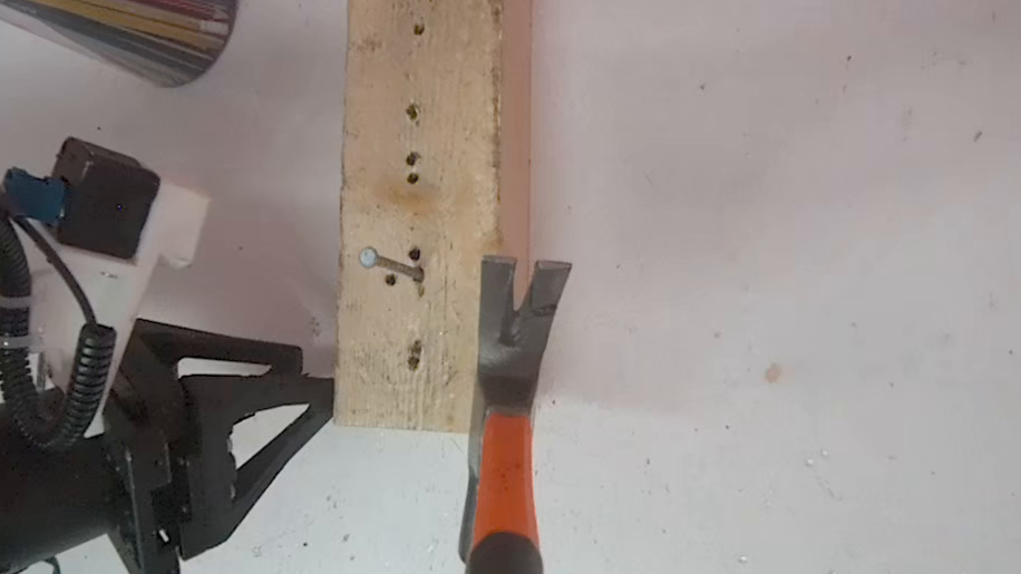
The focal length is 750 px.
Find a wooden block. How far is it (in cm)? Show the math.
Location: (437, 55)
Endpoints: (343, 185), (528, 190)
Size in the image = sqrt((528 - 343)**2 + (190 - 185)**2) = 185 px
Physical size ~ 8.6 cm
Distance = focal length * physical size / size in the image = 750 * 8.6 / 185 = 34.9 cm
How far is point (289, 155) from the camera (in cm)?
41.1
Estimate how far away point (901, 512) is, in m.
0.289
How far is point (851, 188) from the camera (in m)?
0.308
